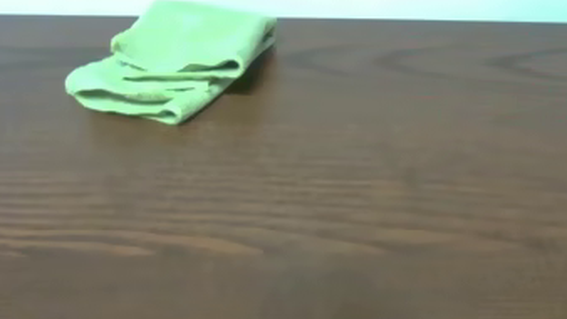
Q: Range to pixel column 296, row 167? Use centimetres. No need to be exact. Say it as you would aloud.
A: Thirty-nine centimetres
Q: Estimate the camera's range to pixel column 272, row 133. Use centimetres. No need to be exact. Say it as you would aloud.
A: Forty-three centimetres
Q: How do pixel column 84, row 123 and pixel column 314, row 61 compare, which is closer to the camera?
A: Pixel column 84, row 123
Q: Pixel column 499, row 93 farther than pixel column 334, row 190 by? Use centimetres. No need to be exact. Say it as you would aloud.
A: Nine centimetres
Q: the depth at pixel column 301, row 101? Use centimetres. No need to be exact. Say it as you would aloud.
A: Forty-seven centimetres
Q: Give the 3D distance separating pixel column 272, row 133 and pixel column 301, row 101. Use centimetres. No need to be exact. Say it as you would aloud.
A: Five centimetres
